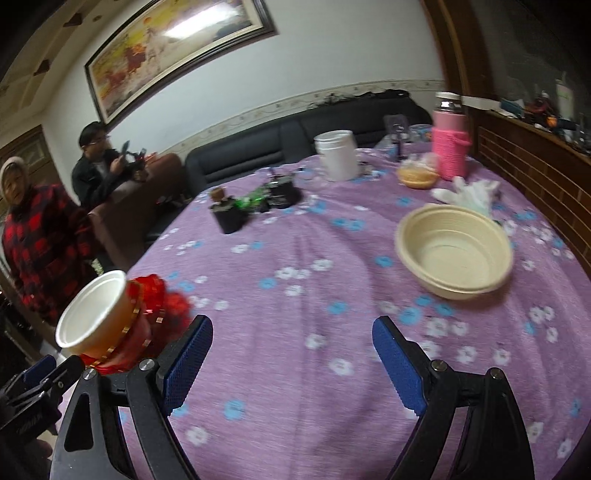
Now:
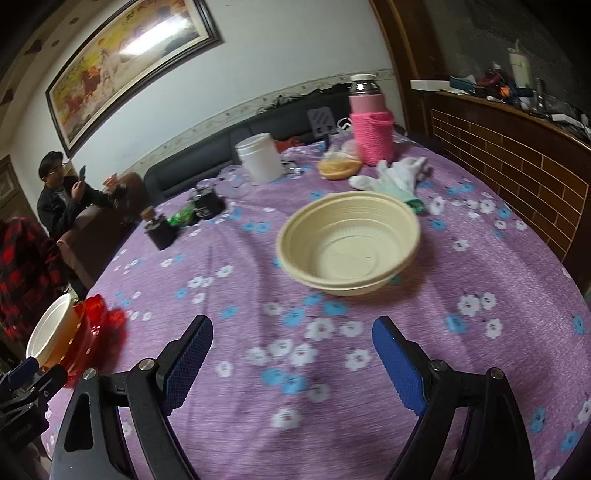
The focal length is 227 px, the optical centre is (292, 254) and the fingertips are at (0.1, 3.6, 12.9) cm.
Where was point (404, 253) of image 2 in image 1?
[500, 268]
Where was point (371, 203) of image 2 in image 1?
[467, 218]
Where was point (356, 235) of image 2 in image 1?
[450, 245]
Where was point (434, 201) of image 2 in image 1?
[507, 224]
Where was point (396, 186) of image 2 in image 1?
[476, 205]
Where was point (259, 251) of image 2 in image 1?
[359, 249]
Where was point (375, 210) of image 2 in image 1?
[468, 225]
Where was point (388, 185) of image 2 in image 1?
[471, 203]
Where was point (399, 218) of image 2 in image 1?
[490, 237]
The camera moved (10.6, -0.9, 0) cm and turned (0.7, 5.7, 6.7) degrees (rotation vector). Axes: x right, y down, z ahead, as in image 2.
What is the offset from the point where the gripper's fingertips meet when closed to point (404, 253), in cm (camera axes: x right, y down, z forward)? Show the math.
Match in image 1: (500, 268)
Lens distortion: too large to triangulate
Estimated depth: about 17.3 cm
Right of the camera: about 9.4 cm
Down from the camera: about -0.1 cm
From the fingertips = (right, down, depth) - fingertips = (9.4, -0.1, 17.3) - (0.1, 3.6, 12.9) = (9.3, -3.7, 4.4) cm
Between the fingers? no
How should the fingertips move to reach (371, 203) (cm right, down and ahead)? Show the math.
Match in image 1: (467, 218)
Lens distortion: too large to triangulate
Estimated depth: about 25.5 cm
Right of the camera: about 9.5 cm
Down from the camera: about -6.2 cm
From the fingertips = (right, down, depth) - fingertips = (9.5, -6.2, 25.5) - (0.1, 3.6, 12.9) = (9.4, -9.8, 12.6) cm
Between the fingers? no
